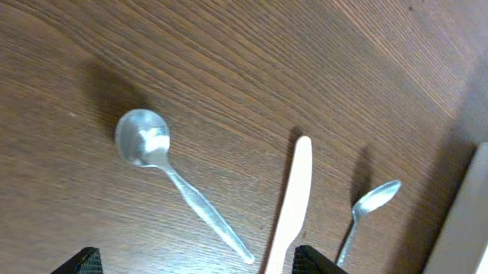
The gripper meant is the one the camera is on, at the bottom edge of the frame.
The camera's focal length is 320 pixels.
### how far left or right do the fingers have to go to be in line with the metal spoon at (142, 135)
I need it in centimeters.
For the metal spoon at (142, 135): 2.6 centimeters left.

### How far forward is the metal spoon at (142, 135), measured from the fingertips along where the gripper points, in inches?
I'd say 2.8 inches.

